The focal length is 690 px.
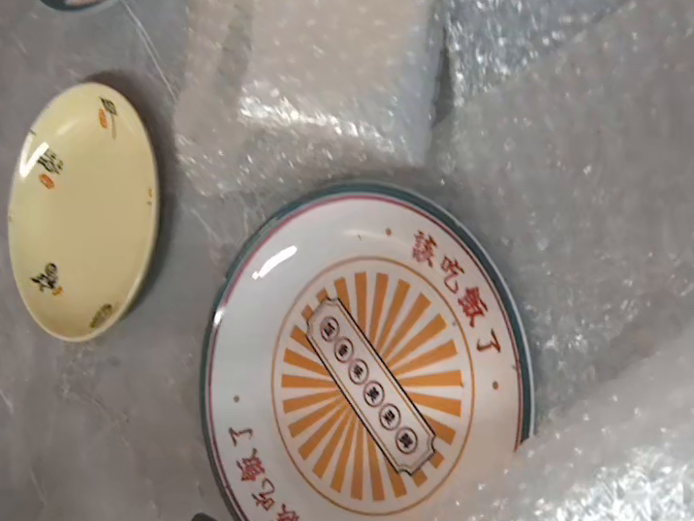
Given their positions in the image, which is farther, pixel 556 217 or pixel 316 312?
pixel 316 312

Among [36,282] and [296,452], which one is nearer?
[296,452]

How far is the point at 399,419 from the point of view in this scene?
0.32 meters

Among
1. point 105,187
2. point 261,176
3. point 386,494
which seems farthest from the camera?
point 105,187

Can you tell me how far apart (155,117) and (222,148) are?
0.405ft

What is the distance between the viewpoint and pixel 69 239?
18.94 inches

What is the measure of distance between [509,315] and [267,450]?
0.492 ft

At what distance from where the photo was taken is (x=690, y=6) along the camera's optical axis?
27.4cm

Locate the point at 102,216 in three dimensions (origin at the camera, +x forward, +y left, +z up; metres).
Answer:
(0.464, 0.161, 0.025)

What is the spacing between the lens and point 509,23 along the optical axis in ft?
1.03

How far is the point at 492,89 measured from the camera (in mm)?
316

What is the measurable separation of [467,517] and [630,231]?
0.433 ft

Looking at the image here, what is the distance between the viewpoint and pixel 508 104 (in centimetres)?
31.2

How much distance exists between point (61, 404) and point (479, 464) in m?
0.31

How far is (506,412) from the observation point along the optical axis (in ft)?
0.96

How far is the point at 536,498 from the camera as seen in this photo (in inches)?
11.12

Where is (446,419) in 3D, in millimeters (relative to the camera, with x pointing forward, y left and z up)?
(310, -45, -68)

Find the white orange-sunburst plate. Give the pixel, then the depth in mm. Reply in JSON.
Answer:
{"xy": [368, 376], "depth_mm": 336}
